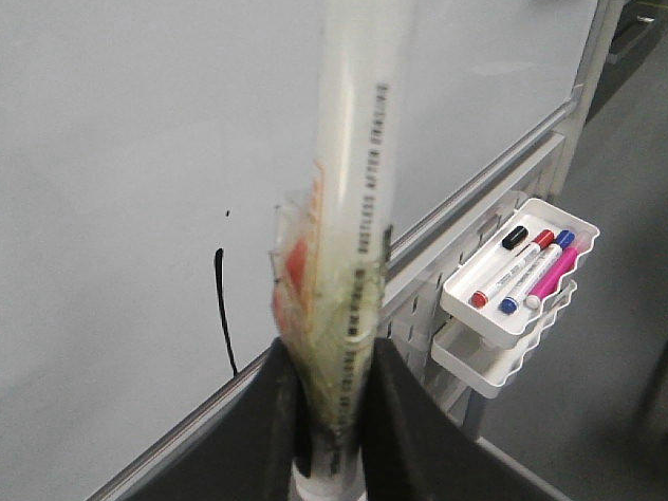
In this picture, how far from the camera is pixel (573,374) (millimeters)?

1277 mm

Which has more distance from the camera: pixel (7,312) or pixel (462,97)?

pixel (462,97)

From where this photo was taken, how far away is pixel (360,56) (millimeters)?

80 mm

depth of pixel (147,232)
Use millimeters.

202 mm

